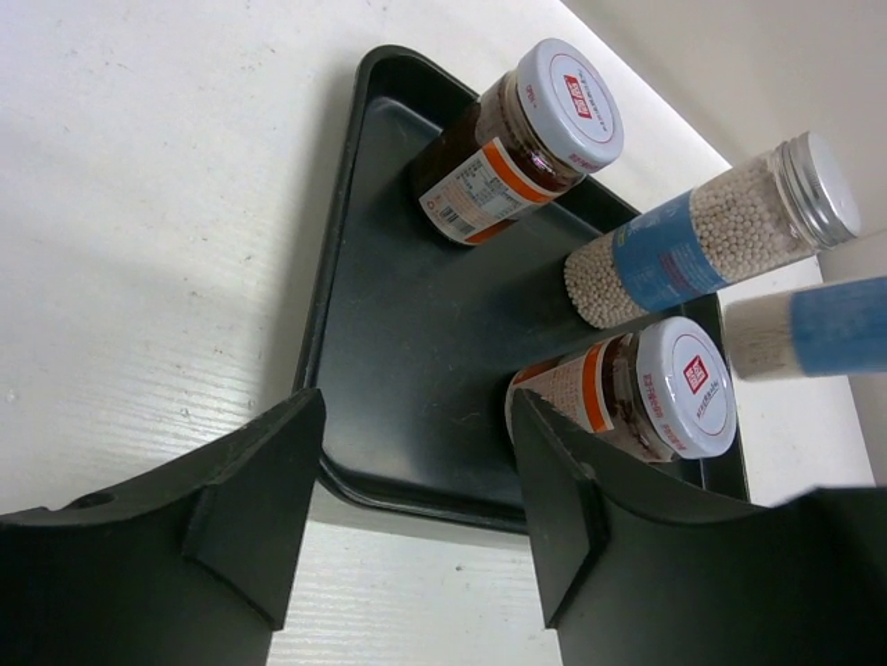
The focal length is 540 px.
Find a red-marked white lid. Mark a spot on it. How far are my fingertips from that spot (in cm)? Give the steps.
Where the fingertips would meet: pixel (415, 401), depth ~ 14.9 cm
Red-marked white lid: pixel (568, 104), depth ~ 22.9 cm
Forward = object depth - fingertip depth = 22.9 - 14.9 = 8.0 cm
Right of the fingertips ~ 6.3 cm
Down from the fingertips ~ -11.7 cm
Distance = sqrt(forward**2 + right**2 + down**2) = sqrt(8.0**2 + 6.3**2 + (-11.7)**2) = 15.5 cm
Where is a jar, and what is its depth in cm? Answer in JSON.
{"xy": [543, 128], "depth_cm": 22.6}
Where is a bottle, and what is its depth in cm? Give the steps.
Pixel: (821, 332)
Opposite edges: (804, 290), (811, 375)
Size in pixels = sqrt((811 - 804)**2 + (375 - 290)**2) = 85 px
Real size ~ 5.4 cm
Distance from the camera = focal length * real size / size in pixels = 540 * 5.4 / 85 = 34.3 cm
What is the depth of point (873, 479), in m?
0.67
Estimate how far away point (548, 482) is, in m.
0.11
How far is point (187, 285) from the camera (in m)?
0.20
